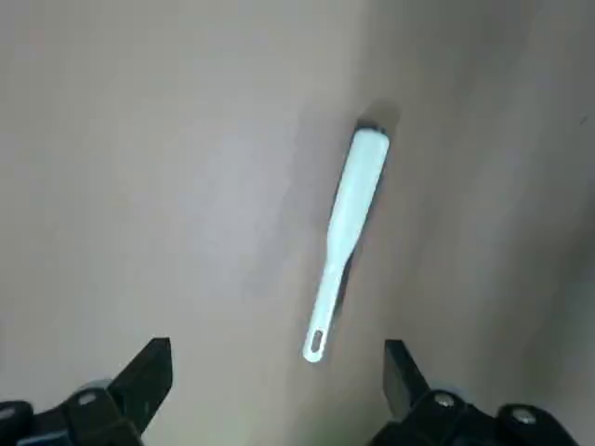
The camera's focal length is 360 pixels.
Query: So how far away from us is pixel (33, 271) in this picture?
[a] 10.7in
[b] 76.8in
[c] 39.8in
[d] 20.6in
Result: [d] 20.6in
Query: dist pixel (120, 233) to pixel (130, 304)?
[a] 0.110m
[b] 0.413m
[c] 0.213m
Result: [a] 0.110m
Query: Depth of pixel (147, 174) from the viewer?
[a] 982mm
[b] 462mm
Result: [b] 462mm
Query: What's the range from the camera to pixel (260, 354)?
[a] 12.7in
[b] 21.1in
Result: [b] 21.1in
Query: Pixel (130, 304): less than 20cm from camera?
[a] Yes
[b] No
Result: [b] No
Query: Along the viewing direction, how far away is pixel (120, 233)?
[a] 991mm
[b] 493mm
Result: [b] 493mm
